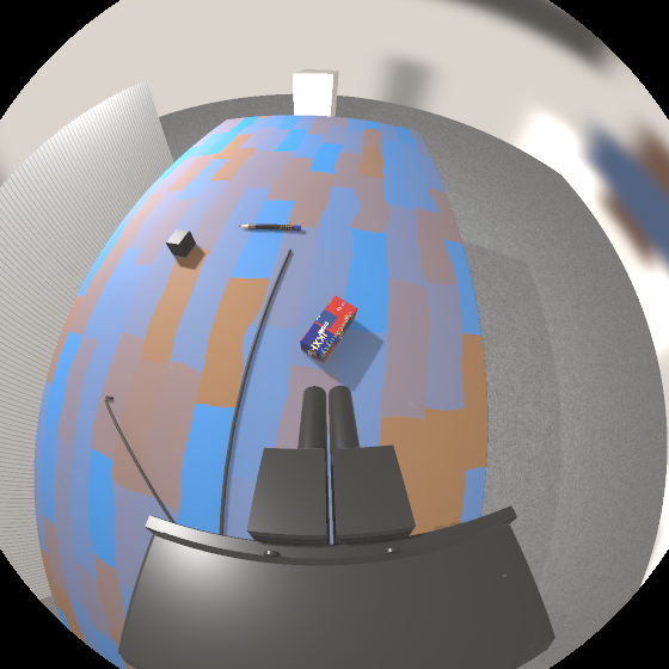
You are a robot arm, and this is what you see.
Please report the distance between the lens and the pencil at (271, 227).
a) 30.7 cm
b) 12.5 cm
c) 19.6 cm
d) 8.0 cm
a) 30.7 cm

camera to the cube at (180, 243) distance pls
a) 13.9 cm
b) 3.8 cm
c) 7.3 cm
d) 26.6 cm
d) 26.6 cm

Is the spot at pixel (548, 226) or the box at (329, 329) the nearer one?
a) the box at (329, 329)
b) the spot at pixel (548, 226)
a) the box at (329, 329)

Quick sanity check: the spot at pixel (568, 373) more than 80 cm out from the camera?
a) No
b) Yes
b) Yes

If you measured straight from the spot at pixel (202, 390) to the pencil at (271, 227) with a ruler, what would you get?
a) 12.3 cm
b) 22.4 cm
b) 22.4 cm

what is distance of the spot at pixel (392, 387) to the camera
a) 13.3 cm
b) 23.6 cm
b) 23.6 cm

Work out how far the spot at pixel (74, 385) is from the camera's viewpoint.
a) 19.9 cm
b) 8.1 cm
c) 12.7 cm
a) 19.9 cm

